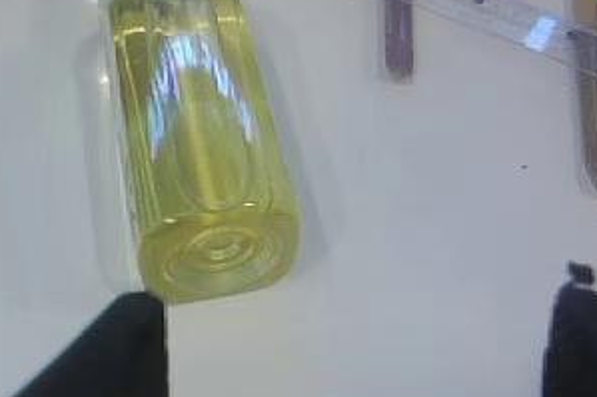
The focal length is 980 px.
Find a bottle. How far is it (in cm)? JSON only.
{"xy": [214, 202], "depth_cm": 35.9}
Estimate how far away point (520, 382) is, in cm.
37.9
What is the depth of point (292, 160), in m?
0.438
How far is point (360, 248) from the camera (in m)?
0.411
